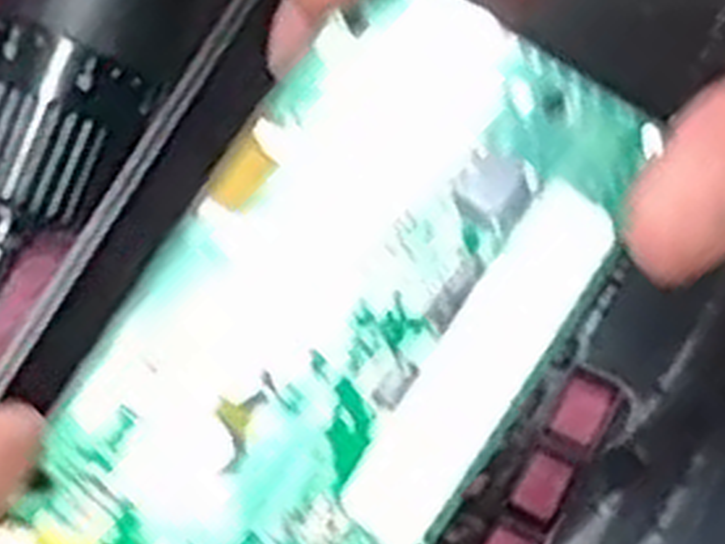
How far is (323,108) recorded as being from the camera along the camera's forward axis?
204 mm

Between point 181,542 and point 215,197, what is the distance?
44mm

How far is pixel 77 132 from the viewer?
0.270 metres

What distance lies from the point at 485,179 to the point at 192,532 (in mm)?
58

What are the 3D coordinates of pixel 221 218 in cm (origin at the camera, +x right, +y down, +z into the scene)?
(-1.8, -0.7, 20.1)

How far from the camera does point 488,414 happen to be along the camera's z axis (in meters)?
0.197

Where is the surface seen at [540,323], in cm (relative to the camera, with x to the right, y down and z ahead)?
(2.3, 0.7, 19.9)

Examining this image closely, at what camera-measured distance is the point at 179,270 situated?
20.1 centimetres

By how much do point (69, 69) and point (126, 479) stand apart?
0.314ft

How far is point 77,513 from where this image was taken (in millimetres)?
196

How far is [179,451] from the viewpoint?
0.197 meters

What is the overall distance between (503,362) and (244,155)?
0.140 ft

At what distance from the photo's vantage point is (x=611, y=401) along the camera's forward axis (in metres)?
0.276

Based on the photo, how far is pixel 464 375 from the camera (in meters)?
0.198

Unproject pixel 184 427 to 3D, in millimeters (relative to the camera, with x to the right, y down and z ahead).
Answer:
(-22, 20, 198)

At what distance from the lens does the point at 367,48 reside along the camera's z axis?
0.205 m

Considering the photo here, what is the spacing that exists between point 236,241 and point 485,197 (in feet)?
0.106

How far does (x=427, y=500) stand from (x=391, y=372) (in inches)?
0.66
